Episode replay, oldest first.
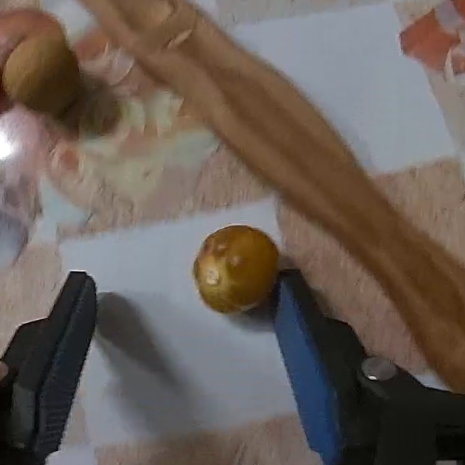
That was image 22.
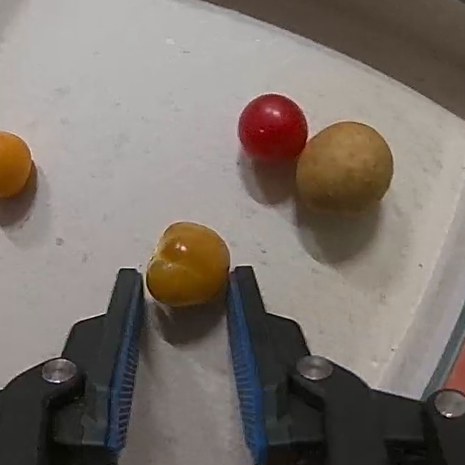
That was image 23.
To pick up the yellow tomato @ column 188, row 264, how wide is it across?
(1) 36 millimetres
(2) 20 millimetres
2
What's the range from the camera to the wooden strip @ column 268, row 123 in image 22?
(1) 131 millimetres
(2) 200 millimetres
1
